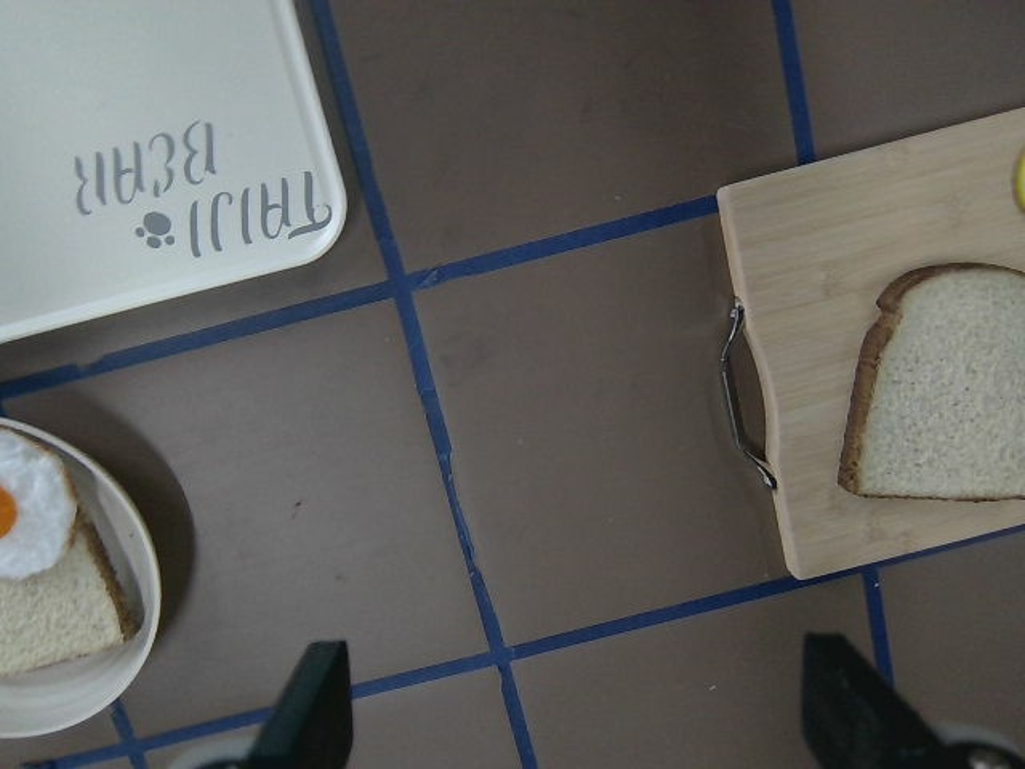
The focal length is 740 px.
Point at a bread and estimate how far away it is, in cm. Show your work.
Position in the image: (937, 396)
Edge pixels: (931, 268), (931, 497)
Apparent size = 497 − 268 = 229 px
True size ≈ 13.3 cm
Distance = focal length × true size ÷ apparent size = 740 × 13.3 ÷ 229 = 43.0 cm
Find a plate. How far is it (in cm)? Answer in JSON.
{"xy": [44, 700], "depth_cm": 44.8}
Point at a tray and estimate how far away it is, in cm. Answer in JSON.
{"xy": [172, 167], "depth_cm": 39.6}
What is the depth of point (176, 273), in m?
0.408
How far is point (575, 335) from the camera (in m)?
0.424
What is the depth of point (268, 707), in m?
0.468
